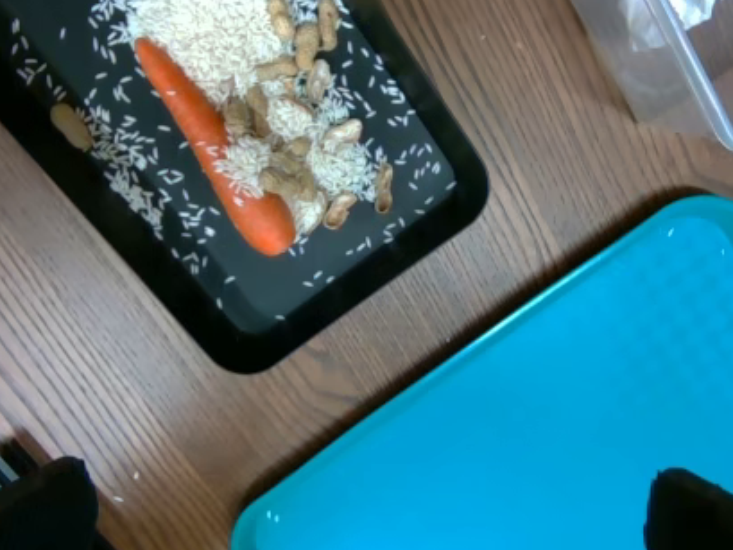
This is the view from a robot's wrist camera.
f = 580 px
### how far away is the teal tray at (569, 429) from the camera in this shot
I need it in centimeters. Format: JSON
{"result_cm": 40}

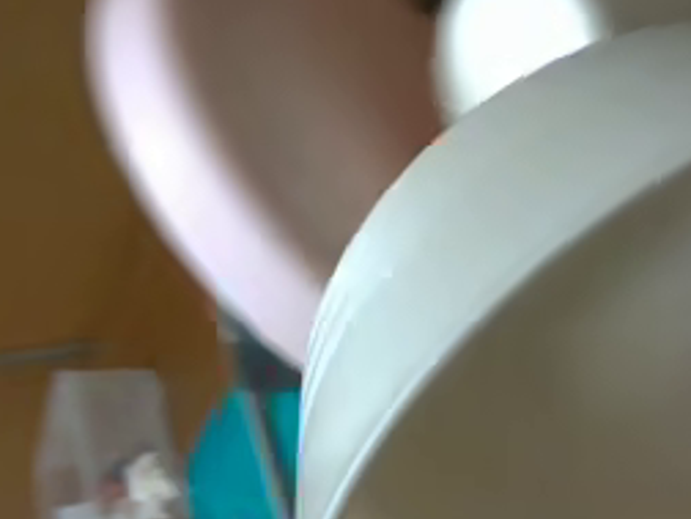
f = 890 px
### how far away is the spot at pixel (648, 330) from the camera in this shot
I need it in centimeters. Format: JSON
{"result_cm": 15}

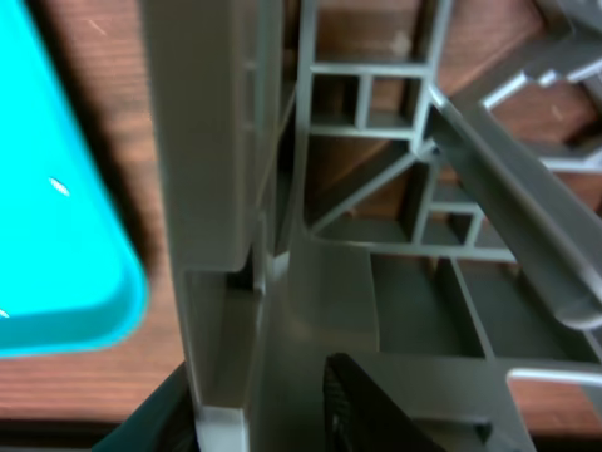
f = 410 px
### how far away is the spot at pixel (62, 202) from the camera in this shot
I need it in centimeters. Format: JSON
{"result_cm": 17}

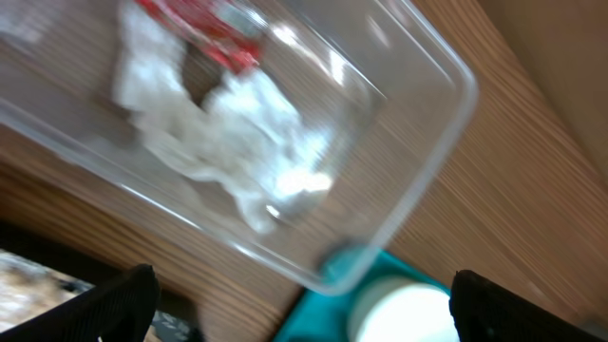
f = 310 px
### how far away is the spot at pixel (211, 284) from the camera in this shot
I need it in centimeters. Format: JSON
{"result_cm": 29}

